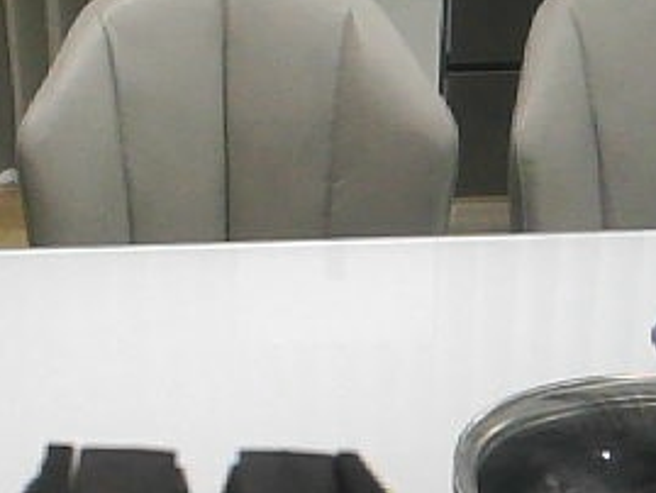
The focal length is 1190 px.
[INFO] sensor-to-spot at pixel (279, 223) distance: 1.38 meters.
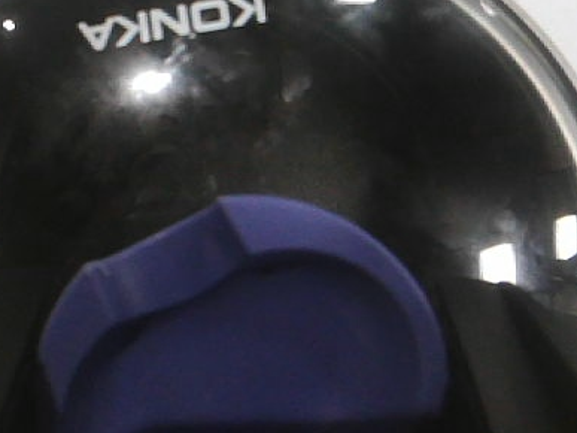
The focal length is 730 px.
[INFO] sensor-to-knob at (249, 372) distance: 0.10 meters.
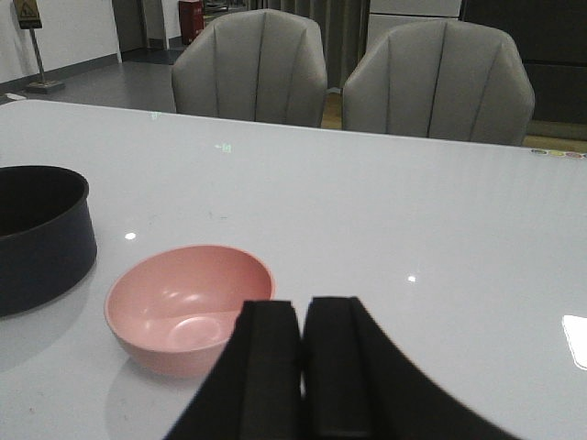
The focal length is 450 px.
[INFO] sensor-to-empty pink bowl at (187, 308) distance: 0.41 meters.
